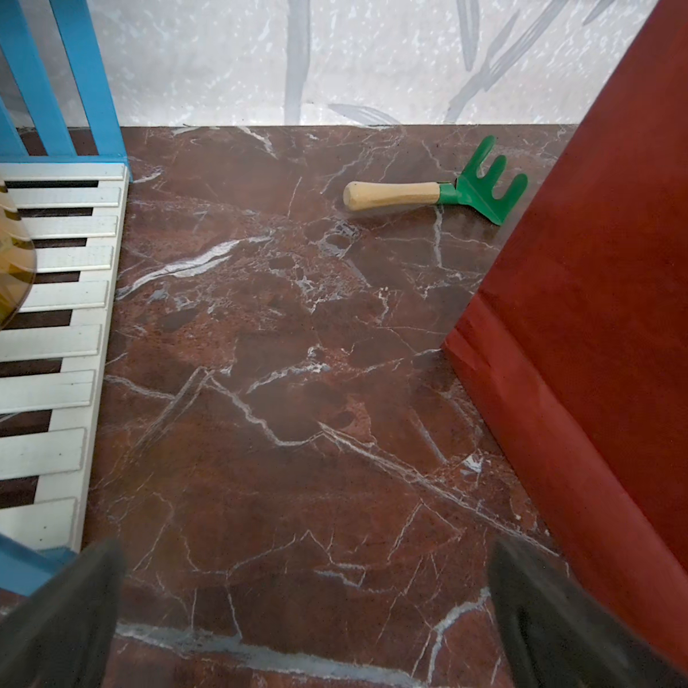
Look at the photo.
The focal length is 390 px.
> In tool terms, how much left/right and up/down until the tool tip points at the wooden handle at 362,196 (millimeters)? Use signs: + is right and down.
+48, -44
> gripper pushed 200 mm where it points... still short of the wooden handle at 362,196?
Yes.
